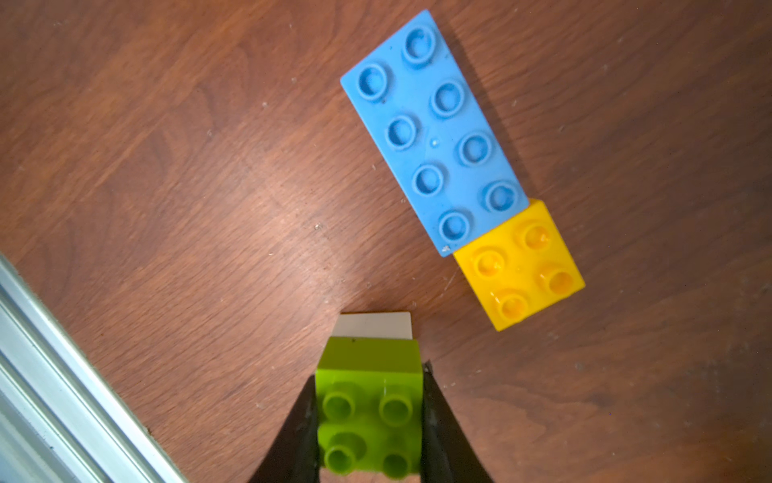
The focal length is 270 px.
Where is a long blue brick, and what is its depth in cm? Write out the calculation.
Position in the image: (405, 87)
Edge pixels: (386, 161), (479, 107)
Apparent size = sqrt((479 - 386)^2 + (161 - 107)^2) = 108 px
True size ≈ 3.0 cm
Distance = focal length * true size / apparent size = 270 * 3.0 / 108 = 7.5 cm
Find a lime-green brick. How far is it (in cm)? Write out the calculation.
Position in the image: (368, 371)
Edge pixels: (318, 406), (421, 409)
Apparent size = sqrt((421 - 318)^2 + (409 - 406)^2) = 103 px
True size ≈ 3.0 cm
Distance = focal length * true size / apparent size = 270 * 3.0 / 103 = 7.9 cm
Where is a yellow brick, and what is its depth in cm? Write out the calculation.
Position in the image: (518, 267)
Edge pixels: (497, 227), (543, 309)
Apparent size = sqrt((543 - 497)^2 + (309 - 227)^2) = 94 px
True size ≈ 3.0 cm
Distance = focal length * true size / apparent size = 270 * 3.0 / 94 = 8.6 cm
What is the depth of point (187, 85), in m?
0.103
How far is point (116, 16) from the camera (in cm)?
10.0
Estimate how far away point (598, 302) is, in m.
0.106
